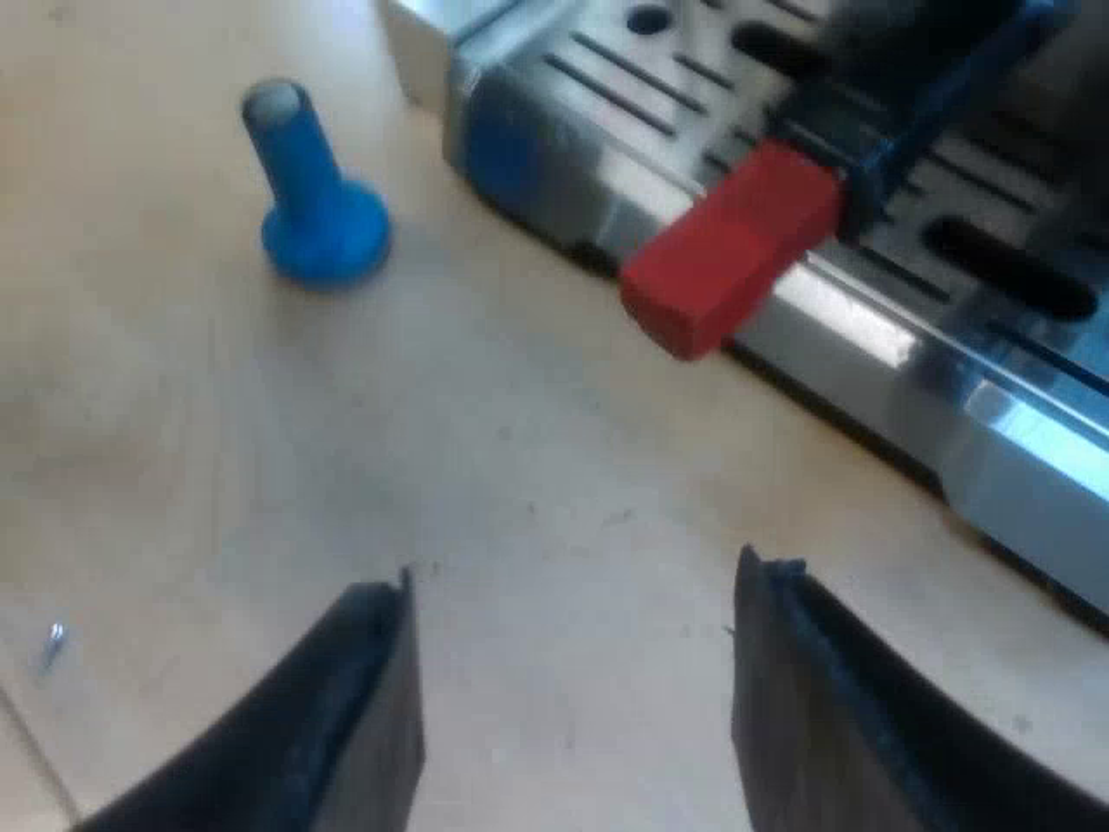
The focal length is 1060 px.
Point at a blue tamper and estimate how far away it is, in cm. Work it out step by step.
Position in the image: (312, 200)
Edge pixels: (301, 86), (335, 287)
Size in the image = √((335 - 301)² + (287 - 86)²) = 204 px
Real size ≈ 7.5 cm
Depth = focal length × real size / size in the image = 1060 × 7.5 / 204 = 39.0 cm
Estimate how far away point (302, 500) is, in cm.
36.2
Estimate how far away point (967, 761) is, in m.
0.084
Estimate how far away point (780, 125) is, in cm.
21.9
